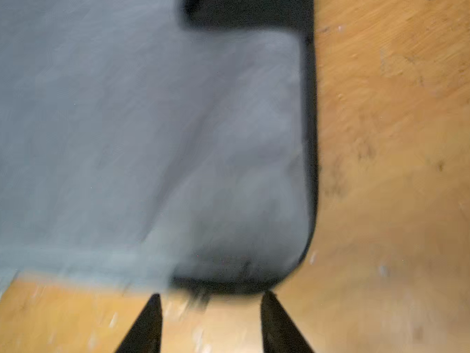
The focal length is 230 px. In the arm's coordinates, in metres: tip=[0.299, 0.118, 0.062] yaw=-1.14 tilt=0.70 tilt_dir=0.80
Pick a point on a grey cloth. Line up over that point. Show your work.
Grey cloth: pixel (85, 138)
Where the gripper would land: (229, 274)
Gap right in the picture ≈ -0.086 m
Gap up in the picture ≈ 0.080 m
Picture right, in the arm's axes = (cos(yaw), sin(yaw)) = (cos(-1.14), sin(-1.14)) = (0.418, -0.909)
Picture up, in the arm's axes = (-sin(yaw), cos(yaw)) = (0.909, 0.418)
Move = gap right · picture right + gap up · picture up = -0.086 · (0.418, -0.909) + 0.080 · (0.909, 0.418) = (0.037, 0.112) m
Target = tip + move = (0.299, 0.118) + (0.037, 0.112) = (0.336, 0.230) m
Length of the move = √(0.037² + 0.112²) = 0.118 m
Lined up already (within 0.02 m)? 0.118 ≥ 0.02, so no
